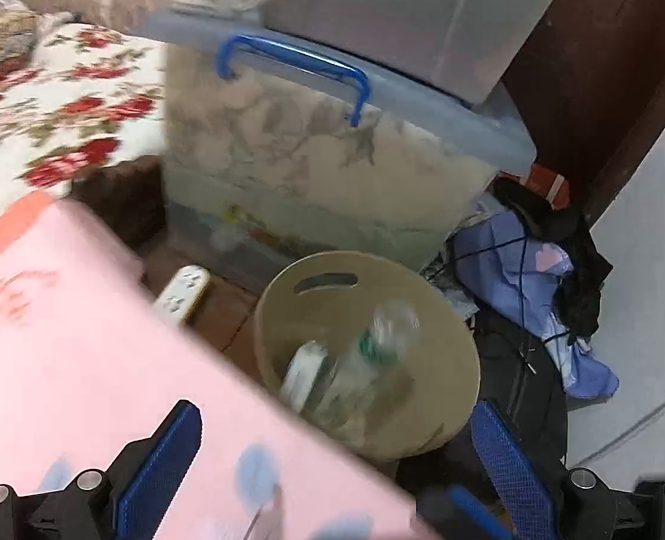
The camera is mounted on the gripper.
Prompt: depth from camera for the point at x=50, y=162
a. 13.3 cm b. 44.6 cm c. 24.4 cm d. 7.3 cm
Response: b

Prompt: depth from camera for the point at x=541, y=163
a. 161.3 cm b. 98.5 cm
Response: b

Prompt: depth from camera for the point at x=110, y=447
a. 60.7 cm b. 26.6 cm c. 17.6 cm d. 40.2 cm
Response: c

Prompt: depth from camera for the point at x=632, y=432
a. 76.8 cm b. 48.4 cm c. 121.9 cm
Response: b

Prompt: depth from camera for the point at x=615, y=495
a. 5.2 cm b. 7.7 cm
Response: a

